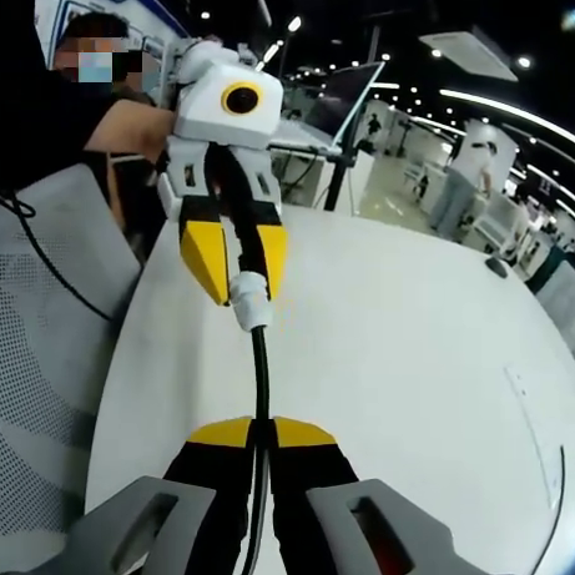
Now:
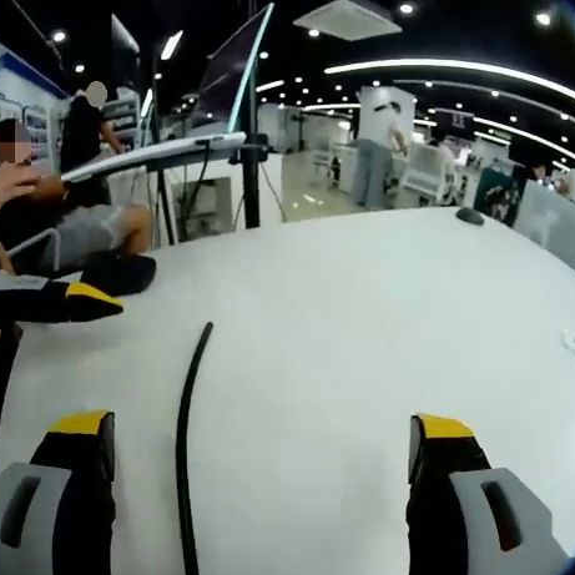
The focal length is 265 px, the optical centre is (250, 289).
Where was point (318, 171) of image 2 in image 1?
[406, 183]
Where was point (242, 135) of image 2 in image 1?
[340, 150]
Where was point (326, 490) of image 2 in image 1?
[316, 326]
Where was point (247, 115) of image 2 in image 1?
[349, 134]
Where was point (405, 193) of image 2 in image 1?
[475, 235]
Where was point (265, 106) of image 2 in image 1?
[376, 102]
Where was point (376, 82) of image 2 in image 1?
[485, 119]
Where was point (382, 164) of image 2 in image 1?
[464, 198]
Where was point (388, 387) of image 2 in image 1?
[362, 308]
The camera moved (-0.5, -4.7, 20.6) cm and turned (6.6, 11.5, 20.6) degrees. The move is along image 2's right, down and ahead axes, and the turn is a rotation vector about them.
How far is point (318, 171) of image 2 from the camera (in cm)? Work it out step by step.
Same point in image 1: (406, 183)
Lens distortion: too large to triangulate
Estimated depth ≈ 417.4 cm
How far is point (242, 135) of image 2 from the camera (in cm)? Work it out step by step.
Same point in image 1: (340, 150)
Lens distortion: too large to triangulate
Estimated depth ≈ 33.8 cm
